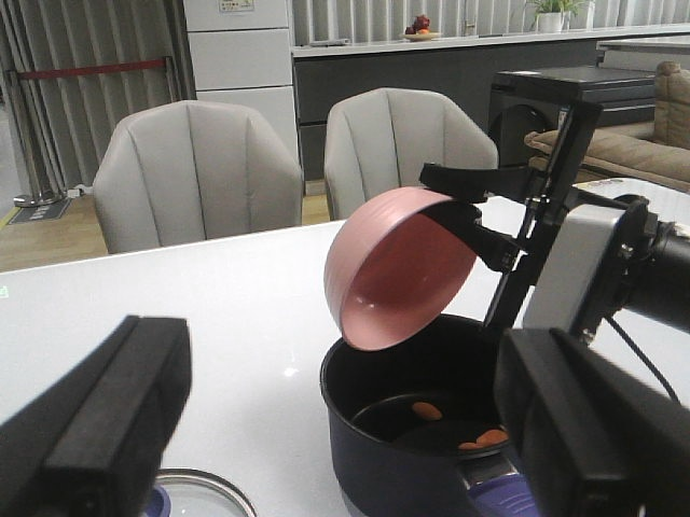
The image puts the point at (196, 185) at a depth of 1.33 meters.
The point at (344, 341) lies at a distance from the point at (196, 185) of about 0.99 meters.
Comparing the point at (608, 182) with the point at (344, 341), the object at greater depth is the point at (608, 182).
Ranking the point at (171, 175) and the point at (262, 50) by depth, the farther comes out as the point at (262, 50).
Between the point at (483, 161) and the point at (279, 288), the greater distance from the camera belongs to the point at (483, 161).
